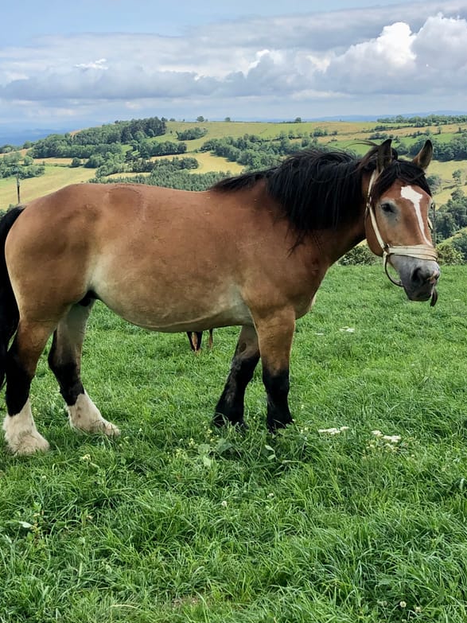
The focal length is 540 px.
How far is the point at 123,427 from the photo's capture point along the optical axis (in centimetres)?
549

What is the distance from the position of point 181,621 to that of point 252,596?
16.2 inches

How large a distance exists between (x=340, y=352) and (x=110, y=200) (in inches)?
190

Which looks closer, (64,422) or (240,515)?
(240,515)

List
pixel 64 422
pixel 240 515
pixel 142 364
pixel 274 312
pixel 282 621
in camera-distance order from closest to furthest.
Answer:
pixel 282 621, pixel 240 515, pixel 274 312, pixel 64 422, pixel 142 364

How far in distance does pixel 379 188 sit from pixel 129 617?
3516 millimetres

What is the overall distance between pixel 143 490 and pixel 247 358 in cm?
176

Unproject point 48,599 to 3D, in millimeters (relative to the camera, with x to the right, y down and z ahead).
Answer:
(-999, 1545, 2938)

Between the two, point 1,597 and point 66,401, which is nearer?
point 1,597

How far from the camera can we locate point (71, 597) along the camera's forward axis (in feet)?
9.66

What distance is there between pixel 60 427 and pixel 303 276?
292 cm

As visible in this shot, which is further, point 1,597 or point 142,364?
point 142,364

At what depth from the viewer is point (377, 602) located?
2.83 m

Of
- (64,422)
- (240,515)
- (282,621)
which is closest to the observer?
(282,621)

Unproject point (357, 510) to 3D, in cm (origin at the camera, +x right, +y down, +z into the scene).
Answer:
(83, 133, 372)

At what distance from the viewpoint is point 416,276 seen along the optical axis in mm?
4309

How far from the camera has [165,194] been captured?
16.5ft

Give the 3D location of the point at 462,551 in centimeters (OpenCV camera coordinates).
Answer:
(126, 132, 310)

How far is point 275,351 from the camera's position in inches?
191

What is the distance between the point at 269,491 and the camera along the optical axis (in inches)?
162

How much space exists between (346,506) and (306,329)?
6342 millimetres

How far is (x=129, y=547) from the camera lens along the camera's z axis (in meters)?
3.41

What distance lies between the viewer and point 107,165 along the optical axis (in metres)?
72.6
